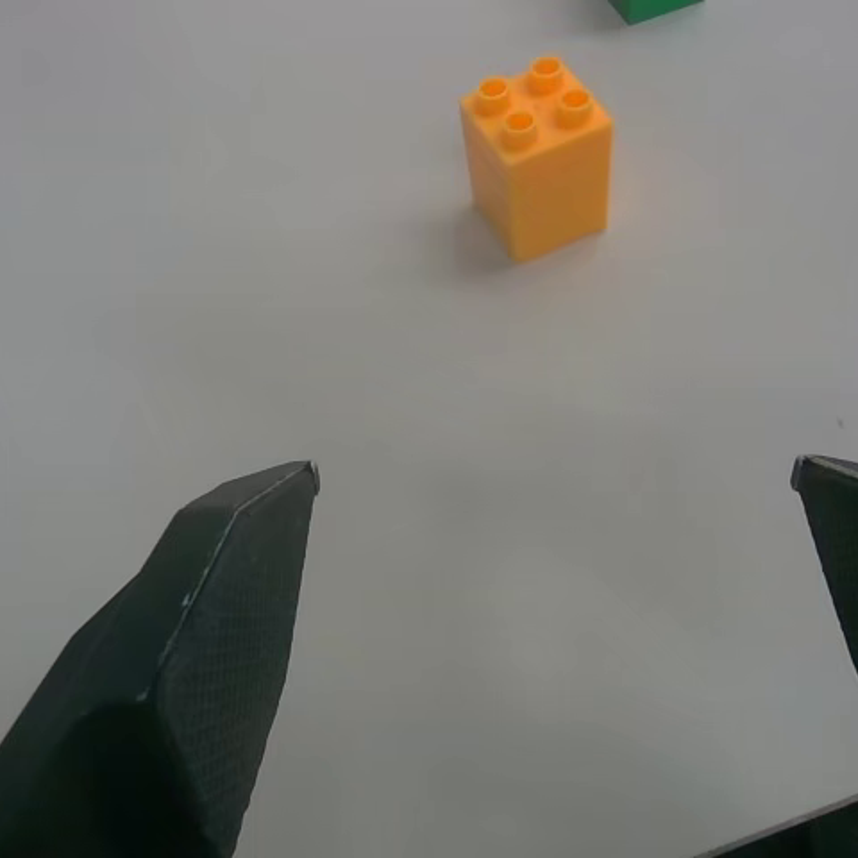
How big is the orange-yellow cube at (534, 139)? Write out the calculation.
Real size ≈ 4.8 cm
Opposite edges: (509, 77), (575, 240)
Size in the image = √((575 − 509)² + (240 − 77)²) = 176 px
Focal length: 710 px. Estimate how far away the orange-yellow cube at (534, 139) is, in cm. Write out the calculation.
Distance = focal length × real size / size in the image = 710 × 4.8 / 176 = 19.4 cm
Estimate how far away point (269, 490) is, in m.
0.083
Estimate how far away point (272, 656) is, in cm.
8.0
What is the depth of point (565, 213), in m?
0.198
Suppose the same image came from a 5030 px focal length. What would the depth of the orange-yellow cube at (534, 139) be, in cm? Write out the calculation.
Distance = focal length × real size / size in the image = 5030 × 4.8 / 176 = 137.2 cm
